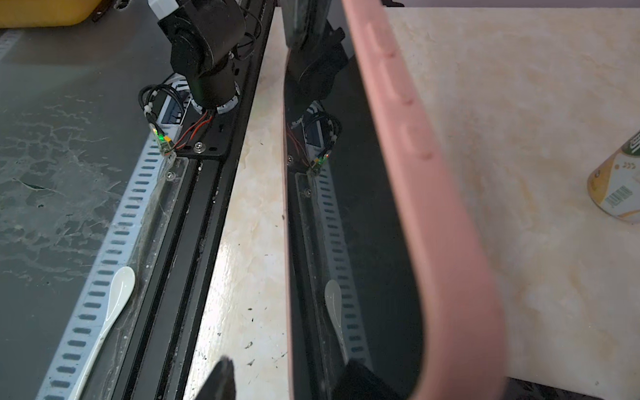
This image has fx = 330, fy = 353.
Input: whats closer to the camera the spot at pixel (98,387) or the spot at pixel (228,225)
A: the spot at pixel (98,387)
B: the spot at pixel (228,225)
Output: A
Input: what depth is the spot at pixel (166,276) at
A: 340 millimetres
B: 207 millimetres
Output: A
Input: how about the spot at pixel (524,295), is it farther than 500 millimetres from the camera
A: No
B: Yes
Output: A
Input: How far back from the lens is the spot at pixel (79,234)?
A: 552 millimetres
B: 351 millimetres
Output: B
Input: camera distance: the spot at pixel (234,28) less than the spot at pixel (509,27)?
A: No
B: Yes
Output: B
